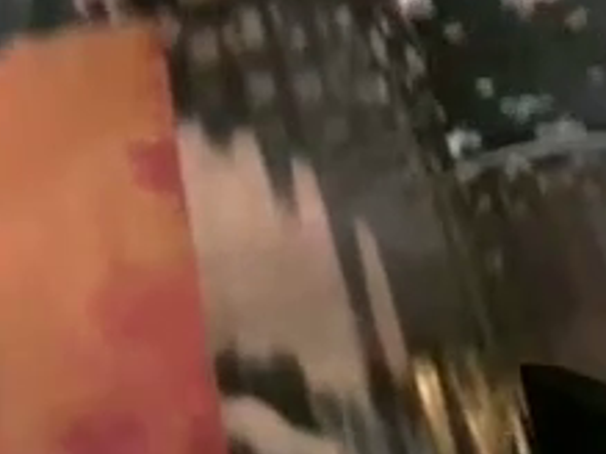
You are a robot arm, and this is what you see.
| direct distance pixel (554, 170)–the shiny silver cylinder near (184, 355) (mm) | 93 |
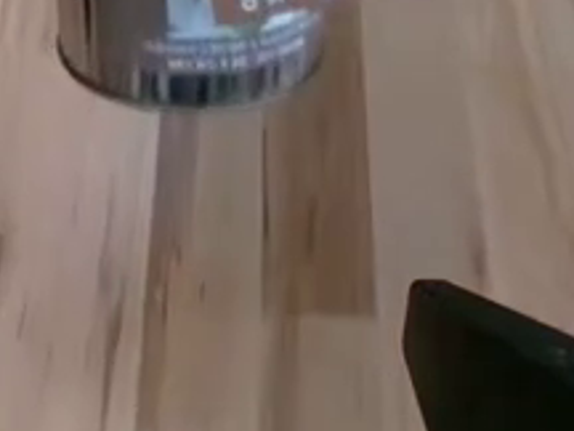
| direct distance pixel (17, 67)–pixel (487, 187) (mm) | 208 |
